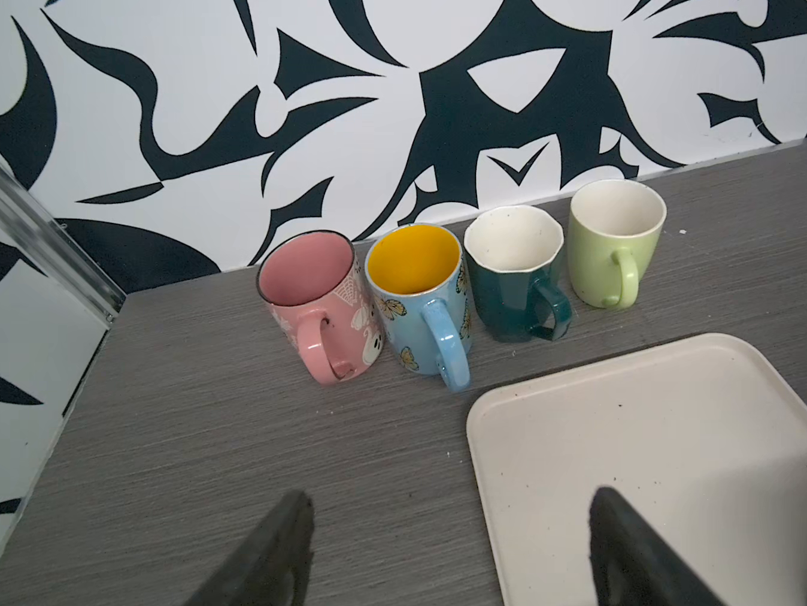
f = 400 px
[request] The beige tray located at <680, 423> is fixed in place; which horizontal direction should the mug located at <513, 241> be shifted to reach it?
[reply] right
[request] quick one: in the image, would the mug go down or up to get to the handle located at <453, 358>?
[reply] down
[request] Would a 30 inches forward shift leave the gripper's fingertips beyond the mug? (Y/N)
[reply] Y
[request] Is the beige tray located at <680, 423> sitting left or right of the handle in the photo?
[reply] right
